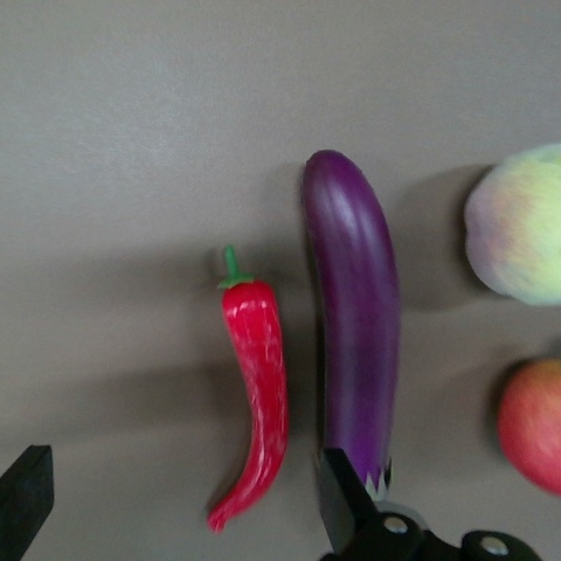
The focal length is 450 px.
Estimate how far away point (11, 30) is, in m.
0.221
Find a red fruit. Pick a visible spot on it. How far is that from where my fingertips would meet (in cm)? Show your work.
Where the fingertips would meet: at (187, 456), depth ~ 16.4 cm
Red fruit: at (546, 427), depth ~ 24.0 cm
Forward = object depth - fingertip depth = 24.0 - 16.4 = 7.6 cm
Right of the fingertips ~ 18.7 cm
Down from the fingertips ~ 1.4 cm
Distance = sqrt(forward**2 + right**2 + down**2) = sqrt(7.6**2 + 18.7**2 + 1.4**2) = 20.2 cm
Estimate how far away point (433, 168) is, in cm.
25.3
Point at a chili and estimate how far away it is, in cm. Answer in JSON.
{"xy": [257, 397], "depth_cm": 24.8}
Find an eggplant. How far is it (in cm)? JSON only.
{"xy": [353, 339], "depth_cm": 23.4}
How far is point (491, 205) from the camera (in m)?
0.219
